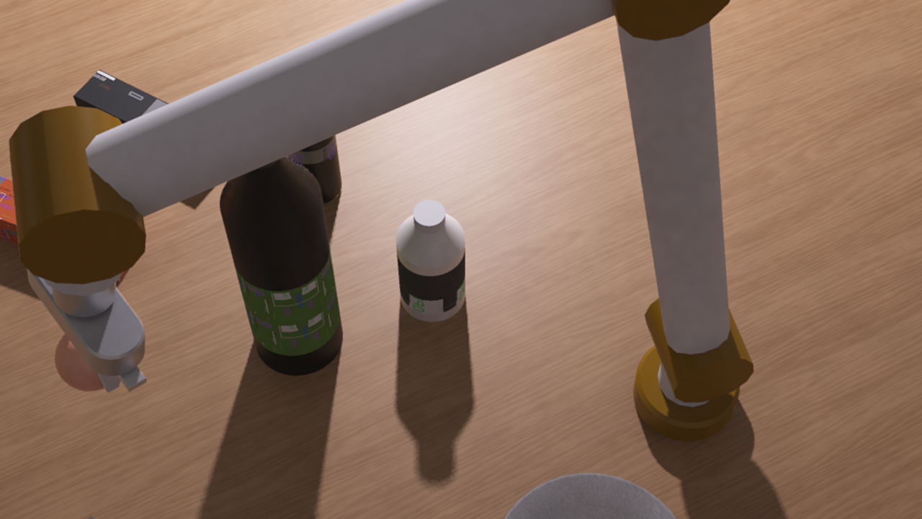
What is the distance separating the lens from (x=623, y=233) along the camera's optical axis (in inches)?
56.57

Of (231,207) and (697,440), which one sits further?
(697,440)

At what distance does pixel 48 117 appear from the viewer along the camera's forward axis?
83.4 centimetres

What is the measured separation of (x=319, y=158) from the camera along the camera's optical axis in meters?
1.391

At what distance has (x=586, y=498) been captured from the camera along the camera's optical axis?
1.257 metres

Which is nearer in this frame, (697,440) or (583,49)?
(697,440)

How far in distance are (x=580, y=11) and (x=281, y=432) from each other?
0.650 m

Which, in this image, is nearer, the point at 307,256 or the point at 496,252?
the point at 307,256

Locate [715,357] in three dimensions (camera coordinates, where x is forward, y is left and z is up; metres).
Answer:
(1.191, -0.222, -0.085)

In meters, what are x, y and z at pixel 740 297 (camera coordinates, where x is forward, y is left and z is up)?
(1.392, -0.284, -0.038)

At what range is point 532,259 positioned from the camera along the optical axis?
1419 mm

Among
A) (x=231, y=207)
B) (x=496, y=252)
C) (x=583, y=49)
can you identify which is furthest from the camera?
(x=583, y=49)

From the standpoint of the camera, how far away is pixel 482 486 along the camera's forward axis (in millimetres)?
1277

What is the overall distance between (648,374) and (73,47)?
77.7 cm

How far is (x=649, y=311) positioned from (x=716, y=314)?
10.9 centimetres

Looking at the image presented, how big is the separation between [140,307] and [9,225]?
163mm

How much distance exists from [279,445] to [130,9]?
0.611 metres

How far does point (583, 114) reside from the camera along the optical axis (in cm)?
152.6

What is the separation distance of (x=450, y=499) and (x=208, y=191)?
0.443 metres

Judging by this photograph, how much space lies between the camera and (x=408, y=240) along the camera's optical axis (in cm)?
129.6

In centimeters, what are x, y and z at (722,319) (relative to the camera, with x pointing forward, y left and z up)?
(116.8, -22.4, -5.1)

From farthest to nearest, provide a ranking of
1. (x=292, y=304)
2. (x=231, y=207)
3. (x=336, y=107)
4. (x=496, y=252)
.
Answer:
(x=496, y=252), (x=292, y=304), (x=231, y=207), (x=336, y=107)

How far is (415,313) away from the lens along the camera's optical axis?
1.372 metres
